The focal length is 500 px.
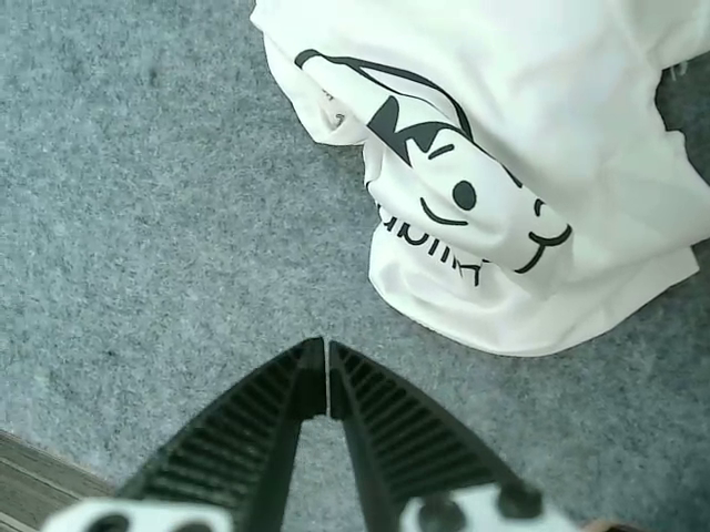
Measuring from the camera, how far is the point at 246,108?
0.260m

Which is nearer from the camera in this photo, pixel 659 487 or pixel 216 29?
pixel 659 487

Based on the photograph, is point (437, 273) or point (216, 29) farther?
point (216, 29)

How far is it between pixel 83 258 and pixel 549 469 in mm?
274

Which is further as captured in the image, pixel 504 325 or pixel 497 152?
pixel 504 325

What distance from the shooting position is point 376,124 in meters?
0.181

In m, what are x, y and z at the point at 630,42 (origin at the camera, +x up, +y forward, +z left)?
(0.084, 0.187, -0.103)

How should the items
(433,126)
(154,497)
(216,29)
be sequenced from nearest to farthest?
(154,497) < (433,126) < (216,29)

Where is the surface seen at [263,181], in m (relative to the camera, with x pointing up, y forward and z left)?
(0.045, 0.261, 0.047)

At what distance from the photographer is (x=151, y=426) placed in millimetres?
291

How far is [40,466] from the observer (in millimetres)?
1297

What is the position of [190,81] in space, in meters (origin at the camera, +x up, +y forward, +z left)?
(0.098, 0.267, 0.087)

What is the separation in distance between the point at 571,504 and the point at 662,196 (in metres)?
0.144

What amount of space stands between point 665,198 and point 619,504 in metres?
0.139

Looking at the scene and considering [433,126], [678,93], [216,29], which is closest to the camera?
[433,126]

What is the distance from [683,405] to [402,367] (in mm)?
125

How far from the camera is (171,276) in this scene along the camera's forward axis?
0.280 m

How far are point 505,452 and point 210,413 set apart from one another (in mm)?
184

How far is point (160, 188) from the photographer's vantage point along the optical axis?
0.277 m

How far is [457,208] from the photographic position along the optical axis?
173 mm

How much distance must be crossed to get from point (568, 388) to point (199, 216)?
0.205 metres

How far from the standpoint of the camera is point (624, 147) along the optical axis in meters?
0.190

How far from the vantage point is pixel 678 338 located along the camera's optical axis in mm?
218
